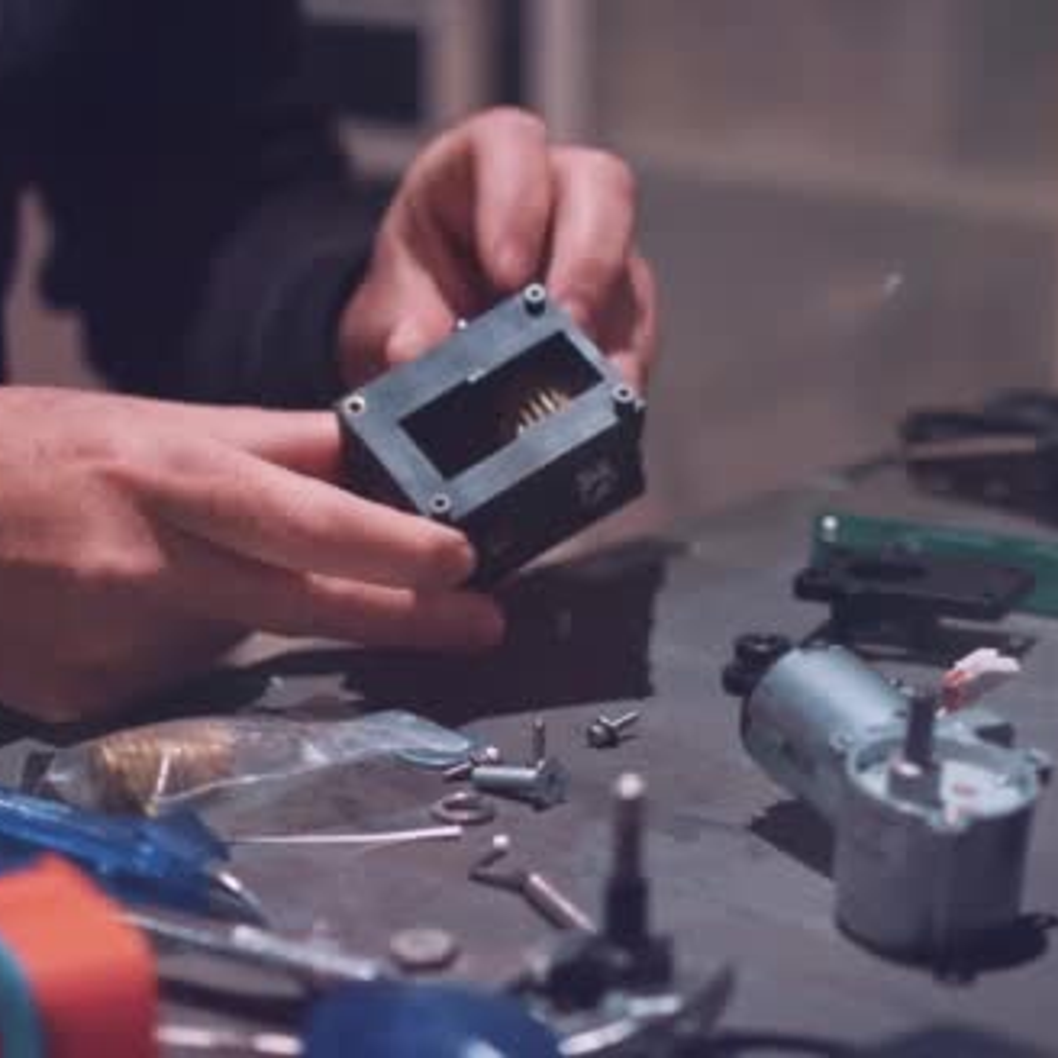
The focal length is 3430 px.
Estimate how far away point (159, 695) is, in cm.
98.4
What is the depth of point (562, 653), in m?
1.016
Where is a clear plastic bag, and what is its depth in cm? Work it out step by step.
Position in the image: (237, 756)
Opposite edges: (40, 782), (466, 737)
Size in pixels = √((466 - 40)² + (782 - 737)²) = 428 px
Physical size ≈ 11.0 cm
Depth = focal length · physical size / size in pixels = 3430 · 11.0 / 428 = 88.2 cm
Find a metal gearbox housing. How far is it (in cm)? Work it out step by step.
Position in the image: (885, 811)
Opposite edges: (753, 643), (1011, 924)
Size in pixels = √((1011 - 753)² + (924 - 643)²) = 381 px
Physical size ≈ 8.8 cm
Depth = focal length · physical size / size in pixels = 3430 · 8.8 / 381 = 79.2 cm
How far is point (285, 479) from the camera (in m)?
0.952
